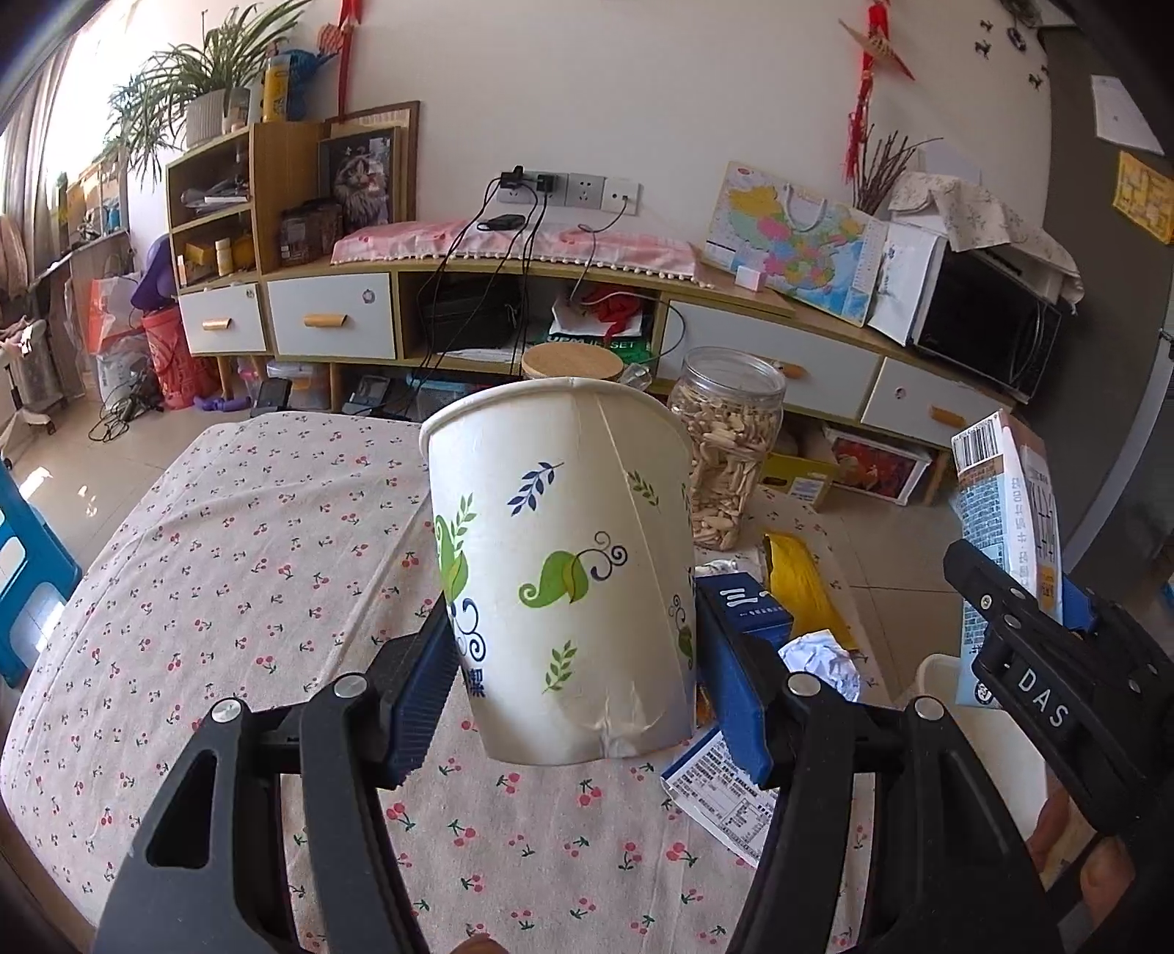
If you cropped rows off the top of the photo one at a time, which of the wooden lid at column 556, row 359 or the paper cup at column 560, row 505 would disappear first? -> the wooden lid
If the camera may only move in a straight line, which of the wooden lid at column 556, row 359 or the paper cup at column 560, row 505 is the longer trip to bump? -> the wooden lid
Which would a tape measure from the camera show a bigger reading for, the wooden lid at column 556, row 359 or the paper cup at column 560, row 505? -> the wooden lid
